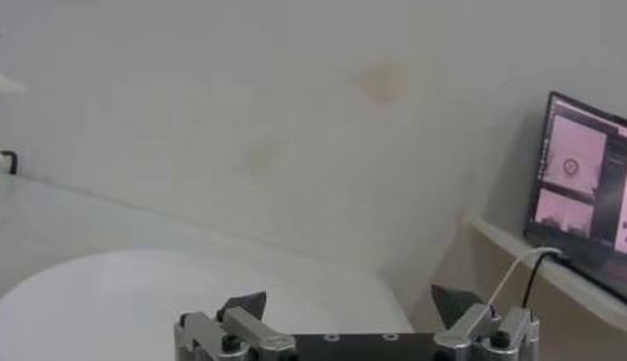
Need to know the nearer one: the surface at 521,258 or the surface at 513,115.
surface at 521,258

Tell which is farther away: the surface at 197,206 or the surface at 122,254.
surface at 197,206

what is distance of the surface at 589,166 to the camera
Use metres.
0.679

